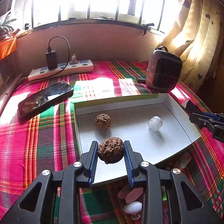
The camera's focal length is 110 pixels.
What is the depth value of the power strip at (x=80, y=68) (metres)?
About 0.351 m.

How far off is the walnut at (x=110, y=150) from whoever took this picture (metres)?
About 0.101 m.

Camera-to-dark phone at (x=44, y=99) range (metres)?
About 0.227 m.

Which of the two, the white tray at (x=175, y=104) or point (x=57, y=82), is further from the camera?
Point (x=57, y=82).

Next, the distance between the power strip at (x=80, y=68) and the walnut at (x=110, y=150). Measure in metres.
About 0.338 m.

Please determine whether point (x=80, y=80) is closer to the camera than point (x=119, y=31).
Yes.

